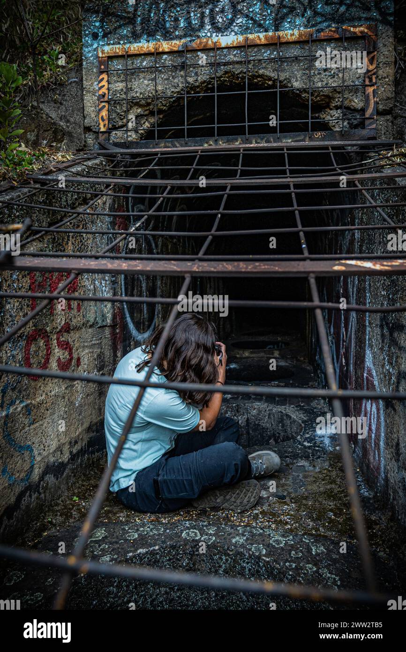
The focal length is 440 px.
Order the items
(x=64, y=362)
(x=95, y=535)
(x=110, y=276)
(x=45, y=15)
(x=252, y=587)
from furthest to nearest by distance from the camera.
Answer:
(x=45, y=15) → (x=110, y=276) → (x=64, y=362) → (x=95, y=535) → (x=252, y=587)

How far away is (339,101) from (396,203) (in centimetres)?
229

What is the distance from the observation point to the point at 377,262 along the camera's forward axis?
1.65 metres

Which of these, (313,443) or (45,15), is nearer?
(313,443)

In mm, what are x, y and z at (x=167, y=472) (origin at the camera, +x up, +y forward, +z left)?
(-898, 2686, 218)

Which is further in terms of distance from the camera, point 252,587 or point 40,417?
point 40,417

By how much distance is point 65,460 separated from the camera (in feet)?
10.3

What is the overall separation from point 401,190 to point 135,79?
308 centimetres

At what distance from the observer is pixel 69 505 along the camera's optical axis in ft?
9.86

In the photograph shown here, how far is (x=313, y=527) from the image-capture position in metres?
2.73

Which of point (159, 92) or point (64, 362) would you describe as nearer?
point (64, 362)

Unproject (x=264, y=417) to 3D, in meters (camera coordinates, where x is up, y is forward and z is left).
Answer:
(-1.01, 4.79, -0.67)

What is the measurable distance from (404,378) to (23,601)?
2290 mm

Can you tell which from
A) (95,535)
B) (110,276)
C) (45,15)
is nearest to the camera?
(95,535)

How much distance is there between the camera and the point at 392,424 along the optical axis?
2.71m

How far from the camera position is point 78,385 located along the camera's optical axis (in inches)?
130

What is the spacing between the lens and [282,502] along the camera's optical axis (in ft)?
9.96

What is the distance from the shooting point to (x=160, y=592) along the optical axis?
2320 mm

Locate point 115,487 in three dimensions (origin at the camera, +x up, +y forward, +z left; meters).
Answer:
(-1.05, 2.84, 0.57)

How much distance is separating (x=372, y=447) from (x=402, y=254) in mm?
1866

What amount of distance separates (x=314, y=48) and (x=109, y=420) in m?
3.92

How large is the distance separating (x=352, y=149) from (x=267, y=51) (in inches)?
53.5

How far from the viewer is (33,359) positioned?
2.75m
